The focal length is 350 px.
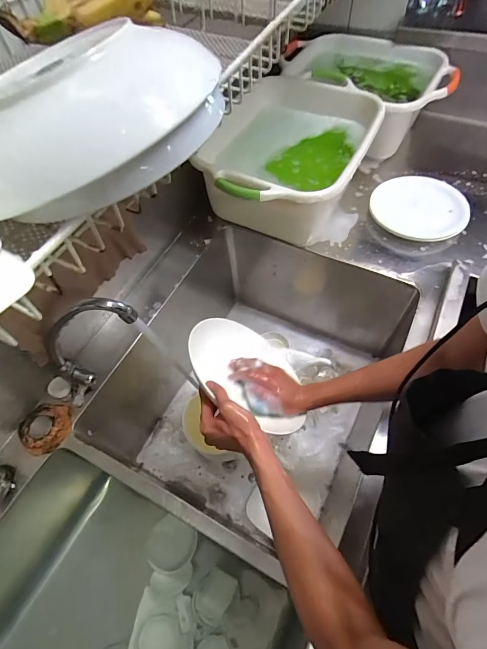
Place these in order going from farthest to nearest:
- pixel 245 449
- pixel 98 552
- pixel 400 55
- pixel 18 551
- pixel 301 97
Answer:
pixel 400 55 > pixel 301 97 > pixel 98 552 > pixel 18 551 > pixel 245 449

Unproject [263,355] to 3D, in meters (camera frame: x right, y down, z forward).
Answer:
(0.041, 0.064, 0.716)

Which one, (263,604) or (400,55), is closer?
(263,604)

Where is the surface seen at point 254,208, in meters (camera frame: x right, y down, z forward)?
(0.026, -0.262, 0.780)

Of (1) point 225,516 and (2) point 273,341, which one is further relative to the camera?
(2) point 273,341

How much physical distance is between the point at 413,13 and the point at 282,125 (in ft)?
1.824

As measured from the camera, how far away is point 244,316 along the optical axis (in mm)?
1147

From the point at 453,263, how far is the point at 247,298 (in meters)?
0.669

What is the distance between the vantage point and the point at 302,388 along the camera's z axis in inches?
24.43

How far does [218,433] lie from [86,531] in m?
0.543

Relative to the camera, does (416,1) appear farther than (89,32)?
Yes

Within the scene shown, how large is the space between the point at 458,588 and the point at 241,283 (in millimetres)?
1072

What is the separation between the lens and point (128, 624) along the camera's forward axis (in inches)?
29.53

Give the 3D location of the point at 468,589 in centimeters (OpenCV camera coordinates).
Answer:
(12.0, 14.2, 18.5)

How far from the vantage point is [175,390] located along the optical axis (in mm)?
1074

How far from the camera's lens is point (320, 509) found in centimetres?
86.9

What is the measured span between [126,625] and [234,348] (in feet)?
2.136

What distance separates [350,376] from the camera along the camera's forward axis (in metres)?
0.598

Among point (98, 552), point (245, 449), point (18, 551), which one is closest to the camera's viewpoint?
point (245, 449)

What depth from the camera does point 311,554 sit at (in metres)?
0.379

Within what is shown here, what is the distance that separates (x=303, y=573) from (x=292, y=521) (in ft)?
0.173

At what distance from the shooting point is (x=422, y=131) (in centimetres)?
104.1

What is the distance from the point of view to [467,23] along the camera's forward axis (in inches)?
41.42
